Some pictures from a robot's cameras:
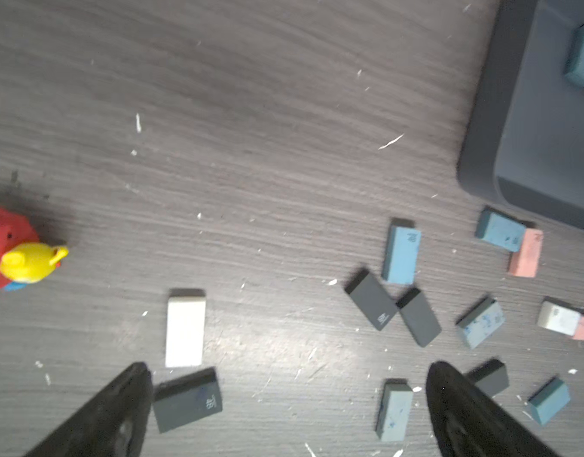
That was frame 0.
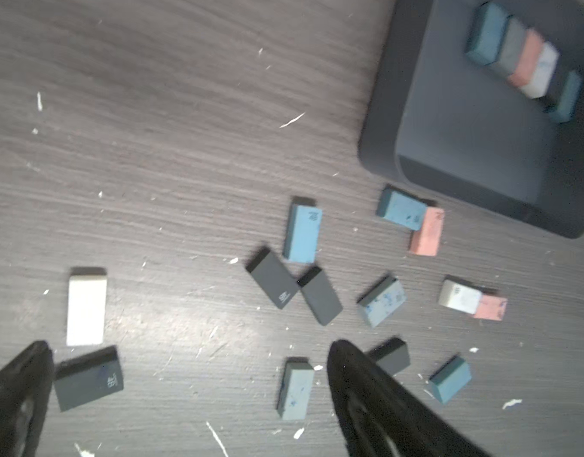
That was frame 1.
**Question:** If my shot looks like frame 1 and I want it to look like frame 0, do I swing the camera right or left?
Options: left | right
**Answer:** left

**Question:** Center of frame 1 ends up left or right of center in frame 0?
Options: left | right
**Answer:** right

